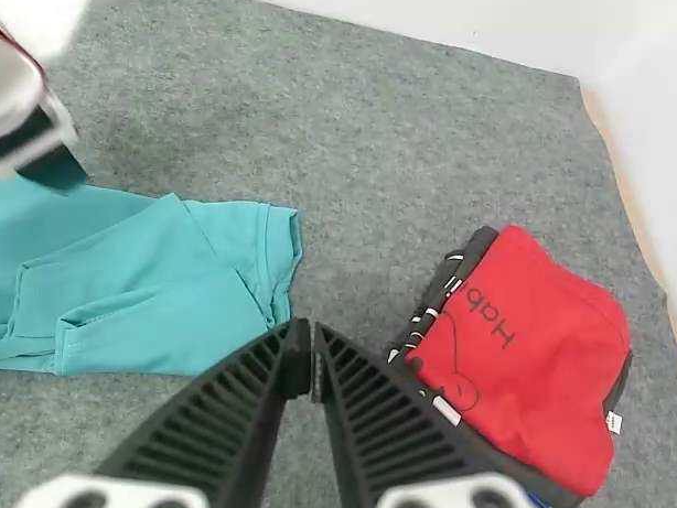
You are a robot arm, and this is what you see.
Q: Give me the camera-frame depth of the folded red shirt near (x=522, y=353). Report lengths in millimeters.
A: Its depth is about 362 millimeters.
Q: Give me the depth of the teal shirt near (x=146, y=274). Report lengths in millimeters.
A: Its depth is about 332 millimeters.
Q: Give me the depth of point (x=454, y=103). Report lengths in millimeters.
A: Its depth is about 532 millimeters.
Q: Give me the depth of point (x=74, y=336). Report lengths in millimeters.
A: Its depth is about 291 millimeters.
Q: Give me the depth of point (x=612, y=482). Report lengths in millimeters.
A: Its depth is about 391 millimeters.
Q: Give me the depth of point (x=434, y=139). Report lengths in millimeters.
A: Its depth is about 498 millimeters.
